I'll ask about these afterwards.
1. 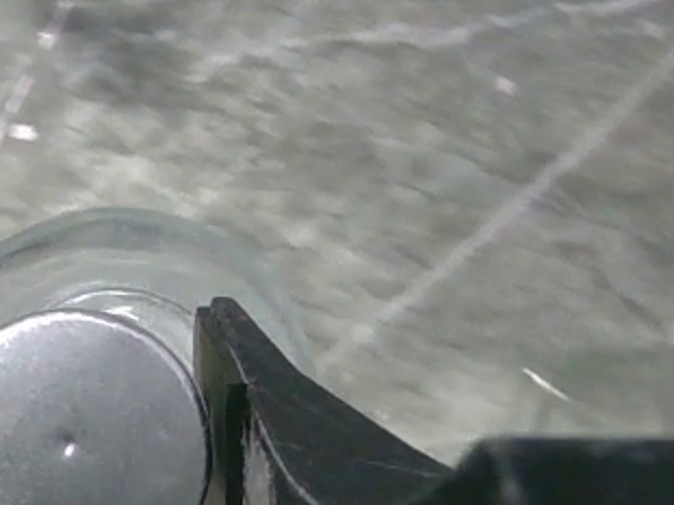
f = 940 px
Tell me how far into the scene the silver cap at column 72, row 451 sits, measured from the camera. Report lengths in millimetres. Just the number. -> 105
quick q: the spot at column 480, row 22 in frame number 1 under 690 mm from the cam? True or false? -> True
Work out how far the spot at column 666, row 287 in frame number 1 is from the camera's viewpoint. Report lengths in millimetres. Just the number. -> 352
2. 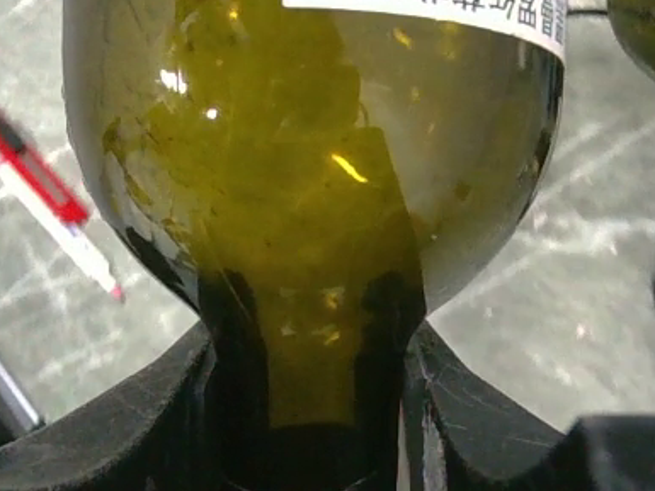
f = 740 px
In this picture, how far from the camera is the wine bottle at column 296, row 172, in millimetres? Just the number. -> 89
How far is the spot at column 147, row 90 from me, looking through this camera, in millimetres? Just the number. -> 92
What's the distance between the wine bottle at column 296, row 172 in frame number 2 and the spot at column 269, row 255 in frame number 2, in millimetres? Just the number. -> 12
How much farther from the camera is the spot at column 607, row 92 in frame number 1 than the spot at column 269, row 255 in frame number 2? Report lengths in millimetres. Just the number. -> 263
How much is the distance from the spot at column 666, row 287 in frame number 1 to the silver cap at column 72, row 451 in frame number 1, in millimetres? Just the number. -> 283
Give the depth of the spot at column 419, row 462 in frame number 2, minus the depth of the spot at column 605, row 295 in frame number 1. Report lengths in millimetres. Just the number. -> -248
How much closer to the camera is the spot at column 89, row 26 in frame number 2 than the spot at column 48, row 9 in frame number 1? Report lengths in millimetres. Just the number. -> 253
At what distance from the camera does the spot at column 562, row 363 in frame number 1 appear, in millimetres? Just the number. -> 347
